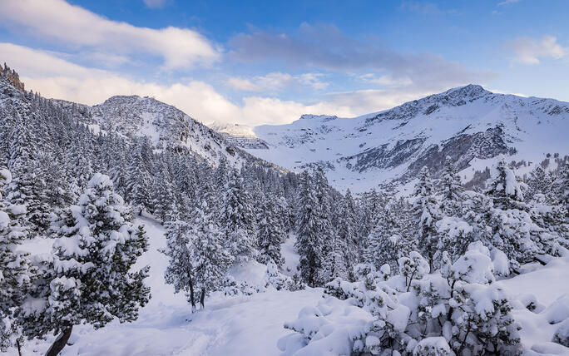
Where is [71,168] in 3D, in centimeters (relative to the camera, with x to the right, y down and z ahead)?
(-4494, -202, 6050)

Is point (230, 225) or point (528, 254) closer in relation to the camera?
point (528, 254)

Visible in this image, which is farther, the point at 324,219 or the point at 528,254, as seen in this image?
the point at 324,219

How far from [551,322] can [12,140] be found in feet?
260

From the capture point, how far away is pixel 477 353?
602 centimetres

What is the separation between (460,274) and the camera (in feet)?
19.6

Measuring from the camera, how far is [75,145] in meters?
64.0

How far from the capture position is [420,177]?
25.3 m

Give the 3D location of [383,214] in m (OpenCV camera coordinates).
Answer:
(10.09, 3.67, 29.05)

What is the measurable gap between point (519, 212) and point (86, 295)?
21174 mm

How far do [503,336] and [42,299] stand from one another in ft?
47.2

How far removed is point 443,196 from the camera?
26734 mm

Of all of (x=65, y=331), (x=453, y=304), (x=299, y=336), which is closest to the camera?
(x=453, y=304)

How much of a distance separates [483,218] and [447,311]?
13.1 meters

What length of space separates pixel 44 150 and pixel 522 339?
81353 millimetres

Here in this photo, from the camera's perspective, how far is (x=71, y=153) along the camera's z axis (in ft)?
213

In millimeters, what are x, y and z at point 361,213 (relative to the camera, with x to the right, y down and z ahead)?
(18608, 8550, 69188)

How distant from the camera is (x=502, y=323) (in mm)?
5711

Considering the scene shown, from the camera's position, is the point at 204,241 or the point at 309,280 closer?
the point at 204,241

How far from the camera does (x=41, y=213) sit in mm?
36469

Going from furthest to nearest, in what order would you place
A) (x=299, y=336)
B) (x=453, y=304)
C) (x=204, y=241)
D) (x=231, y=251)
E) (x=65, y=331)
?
1. (x=231, y=251)
2. (x=204, y=241)
3. (x=65, y=331)
4. (x=299, y=336)
5. (x=453, y=304)

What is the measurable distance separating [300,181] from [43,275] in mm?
27223

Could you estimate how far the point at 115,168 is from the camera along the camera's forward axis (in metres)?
58.1
